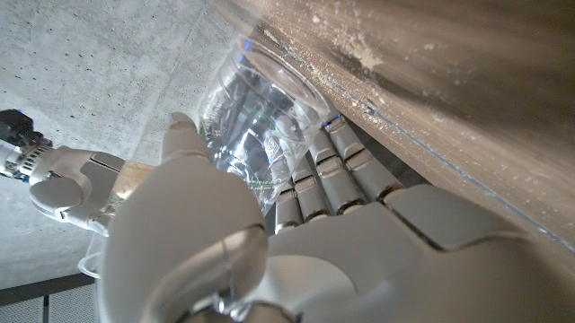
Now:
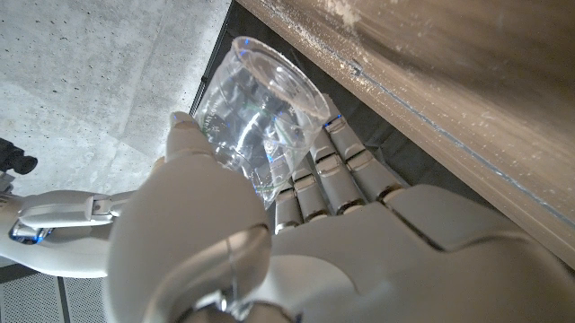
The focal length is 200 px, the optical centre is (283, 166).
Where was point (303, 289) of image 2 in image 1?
moved
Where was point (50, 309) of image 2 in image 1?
out of view
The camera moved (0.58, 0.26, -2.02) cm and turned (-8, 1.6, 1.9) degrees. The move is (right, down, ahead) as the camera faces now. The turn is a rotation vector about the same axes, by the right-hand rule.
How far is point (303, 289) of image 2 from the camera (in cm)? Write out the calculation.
Same point in image 1: it moved, so can't triangulate
Estimated depth ≈ 5.2 cm
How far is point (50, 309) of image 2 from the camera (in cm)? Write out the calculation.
Same point in image 1: out of view, so can't triangulate
Estimated depth ≈ 85.6 cm
